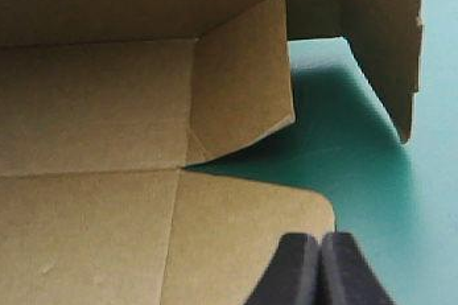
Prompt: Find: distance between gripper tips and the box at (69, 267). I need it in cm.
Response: From the fingertips, the distance to the box at (69, 267) comes to 27.2 cm.

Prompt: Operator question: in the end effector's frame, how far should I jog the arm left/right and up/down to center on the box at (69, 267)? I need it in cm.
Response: To center the box at (69, 267) on the tool axis, the gripper moves 13.2 cm left and 13.3 cm down.

